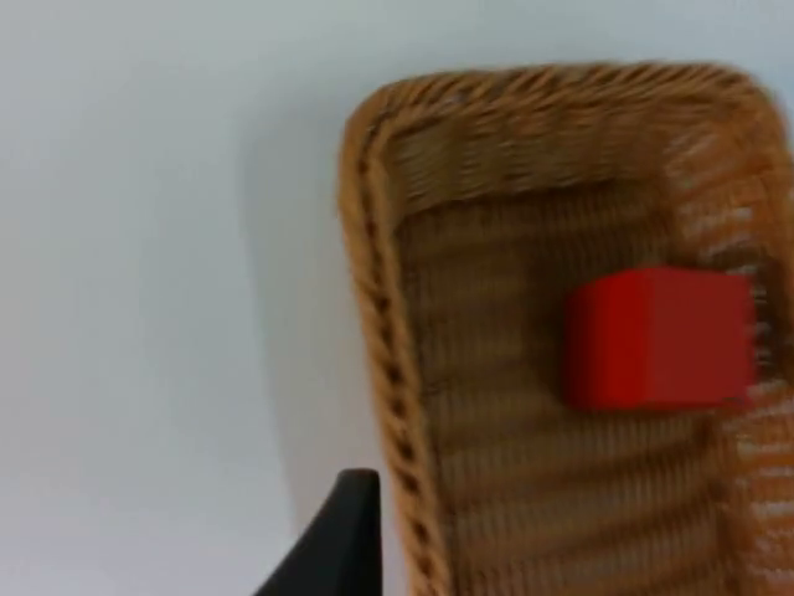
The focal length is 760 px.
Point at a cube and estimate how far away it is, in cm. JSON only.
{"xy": [658, 338], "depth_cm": 26.9}
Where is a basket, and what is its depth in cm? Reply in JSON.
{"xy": [558, 373], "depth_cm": 31.4}
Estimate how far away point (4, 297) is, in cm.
26.6
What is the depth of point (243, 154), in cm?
30.0
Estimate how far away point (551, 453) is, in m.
0.307
